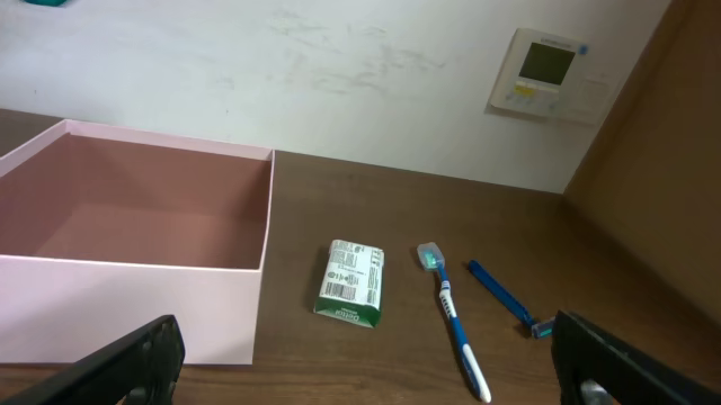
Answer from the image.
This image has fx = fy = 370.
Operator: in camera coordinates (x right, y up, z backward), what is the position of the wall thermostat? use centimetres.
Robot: 31.6, 18.9, -60.6
